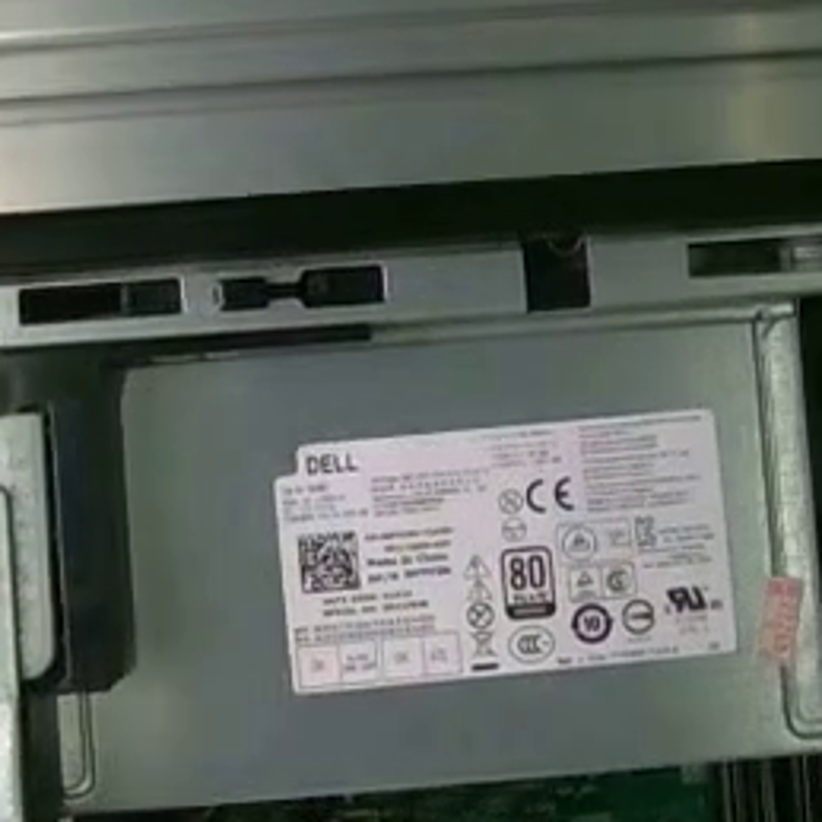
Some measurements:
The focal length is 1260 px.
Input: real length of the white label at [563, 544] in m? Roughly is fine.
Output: 0.08 m.
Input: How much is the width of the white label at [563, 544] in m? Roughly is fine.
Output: 0.04 m.
